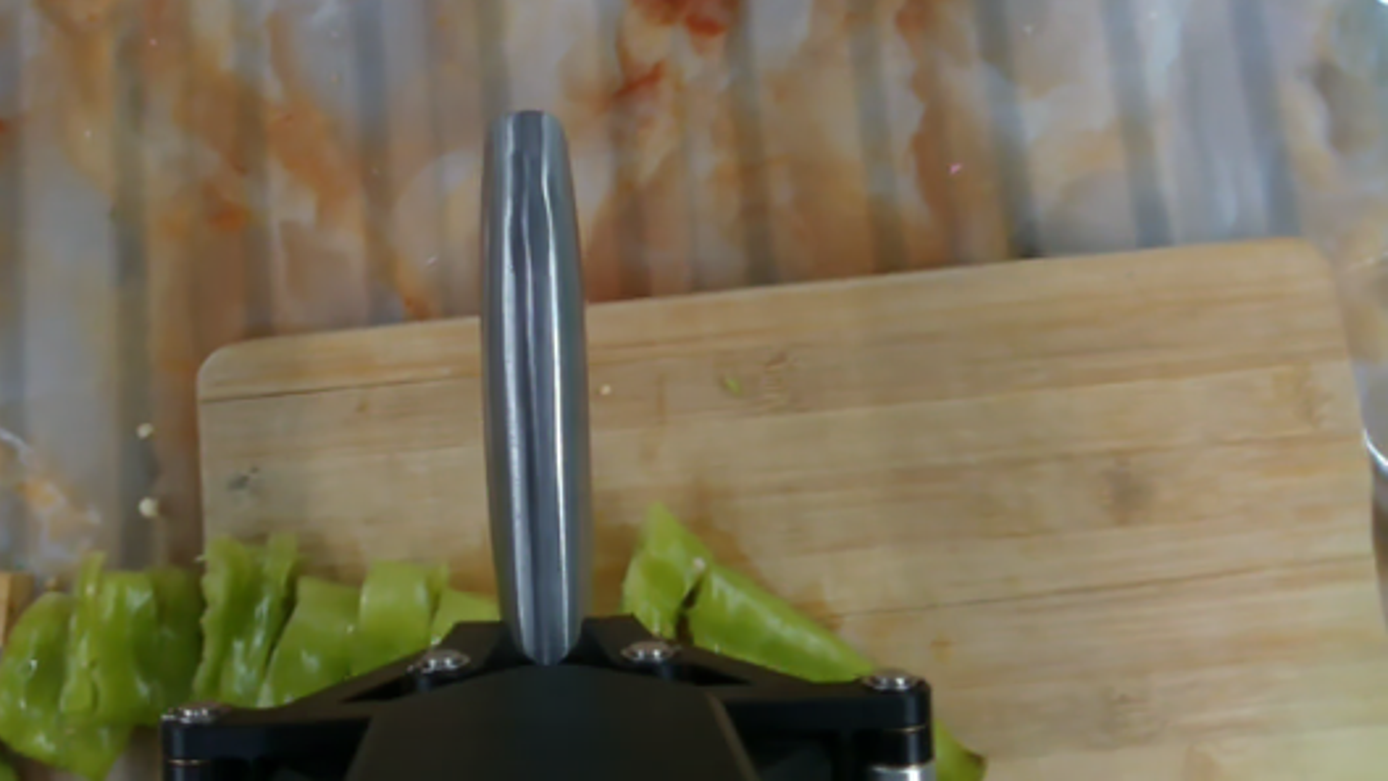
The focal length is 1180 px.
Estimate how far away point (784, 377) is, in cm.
35.5
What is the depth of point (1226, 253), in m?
0.355
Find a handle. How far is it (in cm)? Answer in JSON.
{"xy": [532, 506], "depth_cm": 14.9}
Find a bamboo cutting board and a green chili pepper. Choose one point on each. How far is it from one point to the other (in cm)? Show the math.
Bamboo cutting board: pixel (1023, 456), depth ≈ 34.9 cm
Green chili pepper: pixel (245, 571), depth ≈ 33.8 cm
Difference in the image plane ≈ 22.7 cm
Depth difference = 34.9 - 33.8 = 1.1 cm
Straight-line distance = √(difference in the image plane² + depth difference²) = √(22.7² + 1.1²) = 22.7 cm
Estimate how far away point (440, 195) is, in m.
0.385
